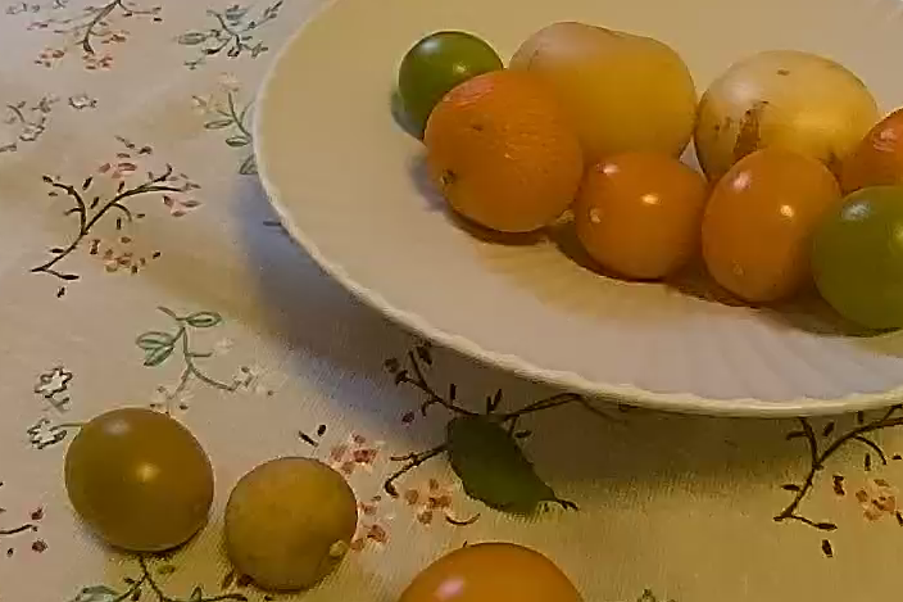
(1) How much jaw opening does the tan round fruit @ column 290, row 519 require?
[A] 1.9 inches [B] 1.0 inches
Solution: [B]
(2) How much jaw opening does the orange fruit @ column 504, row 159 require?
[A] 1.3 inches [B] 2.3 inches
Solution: [A]
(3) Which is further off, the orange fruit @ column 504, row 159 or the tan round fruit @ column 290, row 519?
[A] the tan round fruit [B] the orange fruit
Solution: [B]
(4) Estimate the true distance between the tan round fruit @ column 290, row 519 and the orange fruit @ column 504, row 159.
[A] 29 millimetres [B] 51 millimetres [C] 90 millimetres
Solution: [C]
